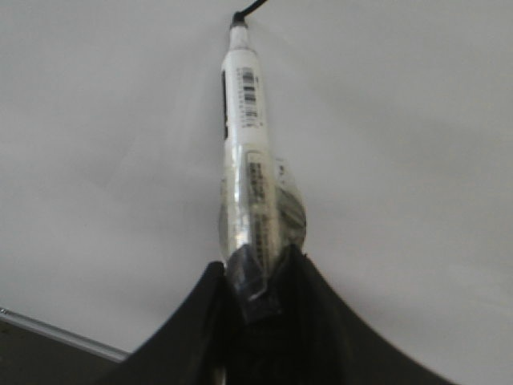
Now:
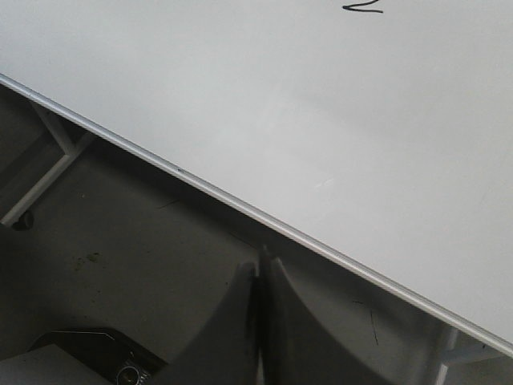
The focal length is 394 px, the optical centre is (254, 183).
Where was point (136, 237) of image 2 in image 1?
hidden
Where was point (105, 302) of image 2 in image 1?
out of view
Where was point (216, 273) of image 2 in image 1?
hidden
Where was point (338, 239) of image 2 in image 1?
out of view
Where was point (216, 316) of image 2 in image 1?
on the gripper
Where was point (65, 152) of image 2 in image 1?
out of view
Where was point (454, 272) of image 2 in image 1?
out of view
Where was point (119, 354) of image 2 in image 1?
out of view
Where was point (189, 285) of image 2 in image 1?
hidden
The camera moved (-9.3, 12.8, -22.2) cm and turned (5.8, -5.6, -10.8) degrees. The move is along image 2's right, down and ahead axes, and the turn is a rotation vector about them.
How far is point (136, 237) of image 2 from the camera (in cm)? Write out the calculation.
Match in image 1: hidden, so can't triangulate
Depth by eye ≈ 125.1 cm
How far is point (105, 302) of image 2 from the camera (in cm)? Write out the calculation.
Match in image 1: out of view, so can't triangulate
Depth by eye ≈ 115.0 cm
